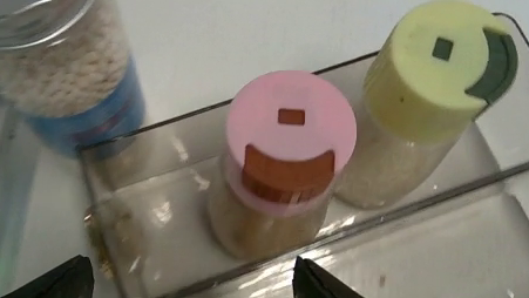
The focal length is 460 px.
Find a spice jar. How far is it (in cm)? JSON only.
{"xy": [290, 122], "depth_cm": 16.1}
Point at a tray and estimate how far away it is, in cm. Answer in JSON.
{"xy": [473, 257], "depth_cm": 26.1}
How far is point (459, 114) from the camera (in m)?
0.167
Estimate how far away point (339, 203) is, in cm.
26.8
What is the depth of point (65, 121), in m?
0.190
